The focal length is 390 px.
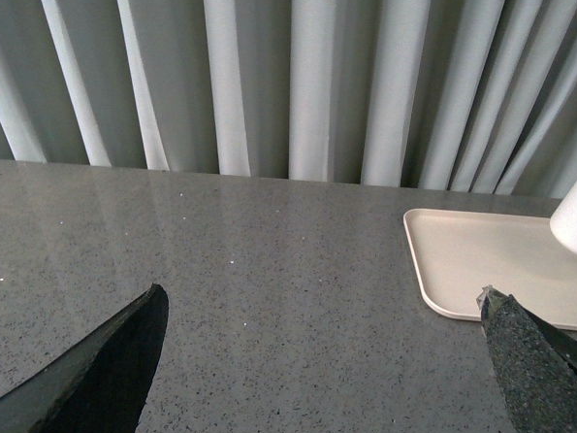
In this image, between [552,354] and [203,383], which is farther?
[203,383]

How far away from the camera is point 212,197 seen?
63.7 centimetres

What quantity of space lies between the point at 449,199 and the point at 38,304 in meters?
0.605

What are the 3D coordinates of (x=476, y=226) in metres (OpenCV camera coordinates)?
(0.280, 0.015, 0.575)

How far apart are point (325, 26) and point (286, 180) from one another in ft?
0.859

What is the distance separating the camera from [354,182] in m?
0.728

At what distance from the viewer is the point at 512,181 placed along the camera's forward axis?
0.656 m

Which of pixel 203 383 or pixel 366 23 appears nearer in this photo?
pixel 203 383

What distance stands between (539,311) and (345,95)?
1.317 ft

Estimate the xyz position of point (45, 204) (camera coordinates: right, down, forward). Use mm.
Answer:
(-387, -19, 609)

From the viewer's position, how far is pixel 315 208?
24.26 inches

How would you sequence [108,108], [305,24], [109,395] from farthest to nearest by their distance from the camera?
[108,108] > [305,24] > [109,395]

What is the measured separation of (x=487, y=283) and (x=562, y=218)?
4.31 inches

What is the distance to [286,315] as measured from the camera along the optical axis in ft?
1.360

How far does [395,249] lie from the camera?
0.523m

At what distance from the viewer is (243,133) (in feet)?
2.138

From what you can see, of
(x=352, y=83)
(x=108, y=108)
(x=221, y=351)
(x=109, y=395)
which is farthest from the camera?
(x=108, y=108)

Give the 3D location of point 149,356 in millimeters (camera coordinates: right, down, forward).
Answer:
(-32, 32, 89)

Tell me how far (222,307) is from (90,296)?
0.152 meters

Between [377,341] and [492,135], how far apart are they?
0.416 m

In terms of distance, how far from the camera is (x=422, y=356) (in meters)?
0.372

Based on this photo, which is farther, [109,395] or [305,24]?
[305,24]

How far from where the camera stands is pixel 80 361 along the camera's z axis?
7.0 cm
